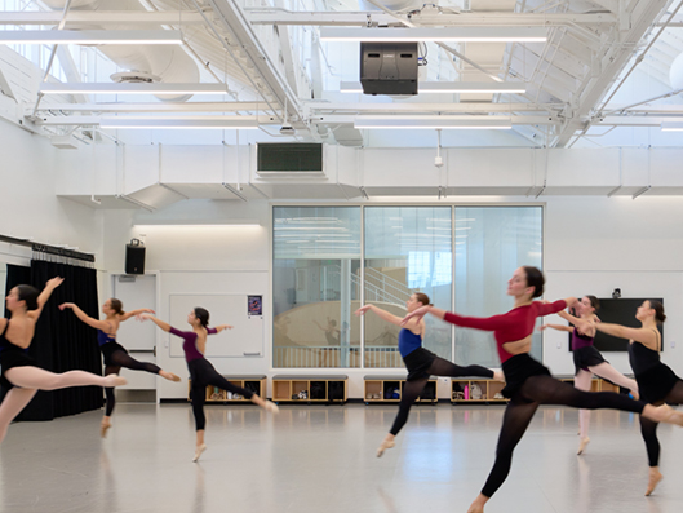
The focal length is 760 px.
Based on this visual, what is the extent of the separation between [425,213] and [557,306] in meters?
10.4

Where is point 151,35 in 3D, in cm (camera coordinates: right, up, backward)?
(-181, 212, -746)

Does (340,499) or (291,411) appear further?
(291,411)

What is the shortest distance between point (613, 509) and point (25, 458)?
6253mm

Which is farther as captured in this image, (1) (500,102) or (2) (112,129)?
(2) (112,129)

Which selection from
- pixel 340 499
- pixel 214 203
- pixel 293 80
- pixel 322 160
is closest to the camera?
pixel 340 499

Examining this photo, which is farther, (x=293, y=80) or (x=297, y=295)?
(x=297, y=295)

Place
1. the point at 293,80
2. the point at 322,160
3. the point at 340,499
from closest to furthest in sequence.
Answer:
1. the point at 340,499
2. the point at 293,80
3. the point at 322,160

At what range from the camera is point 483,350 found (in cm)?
1467

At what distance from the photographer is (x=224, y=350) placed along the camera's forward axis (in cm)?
1499

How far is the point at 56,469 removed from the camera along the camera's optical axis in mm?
7793

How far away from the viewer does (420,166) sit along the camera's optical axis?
532 inches

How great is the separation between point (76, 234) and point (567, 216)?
9.29 meters

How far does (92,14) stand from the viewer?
8062 millimetres

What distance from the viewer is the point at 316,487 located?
659 cm

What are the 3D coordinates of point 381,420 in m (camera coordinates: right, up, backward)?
(0.63, -2.52, -11.68)

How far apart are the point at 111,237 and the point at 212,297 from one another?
2333 mm

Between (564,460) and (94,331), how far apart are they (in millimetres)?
9395

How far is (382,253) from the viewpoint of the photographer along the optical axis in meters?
15.0

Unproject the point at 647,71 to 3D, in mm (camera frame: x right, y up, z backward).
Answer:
(5901, 3561, -14257)

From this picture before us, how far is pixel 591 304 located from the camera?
6.93 m

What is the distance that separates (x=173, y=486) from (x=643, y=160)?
9997 mm

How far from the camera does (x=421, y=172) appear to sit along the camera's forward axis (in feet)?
44.3
